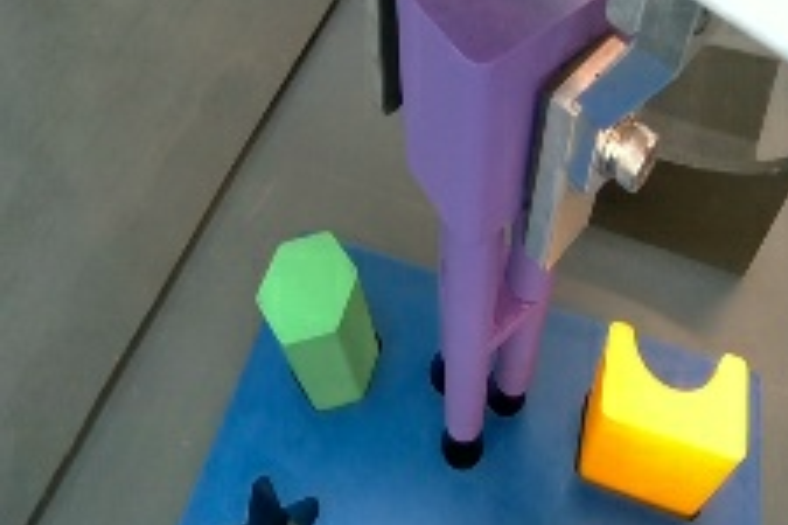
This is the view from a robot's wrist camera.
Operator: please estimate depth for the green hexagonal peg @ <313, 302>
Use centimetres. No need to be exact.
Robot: 21 centimeters
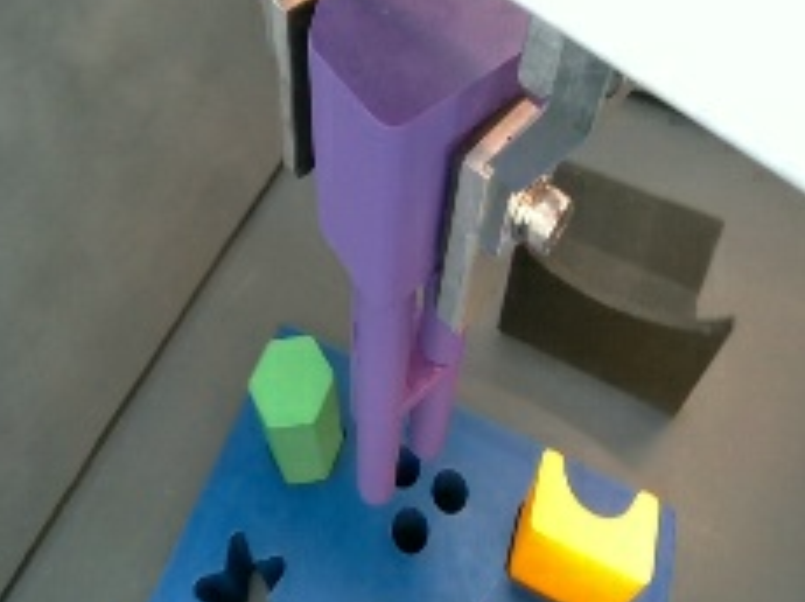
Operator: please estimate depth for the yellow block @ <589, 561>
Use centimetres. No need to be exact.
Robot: 22 centimeters
